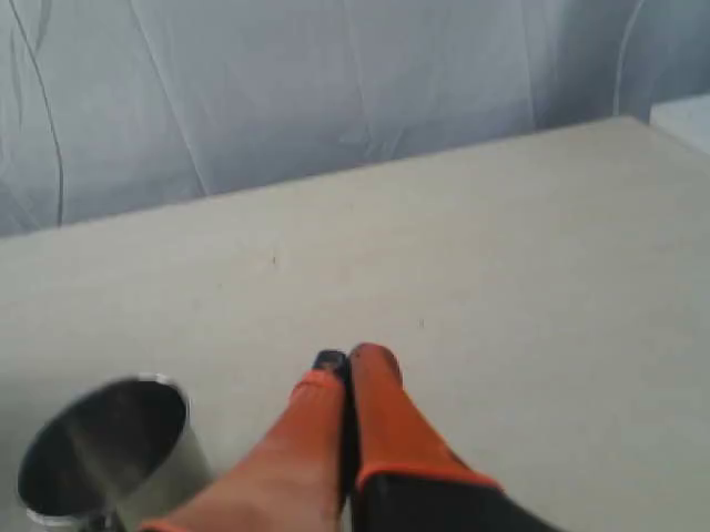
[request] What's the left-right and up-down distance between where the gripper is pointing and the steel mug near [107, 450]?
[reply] 14 centimetres to the left, then 14 centimetres down
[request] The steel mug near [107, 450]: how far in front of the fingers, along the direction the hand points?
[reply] 15 centimetres
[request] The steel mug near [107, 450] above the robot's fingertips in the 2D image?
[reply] no
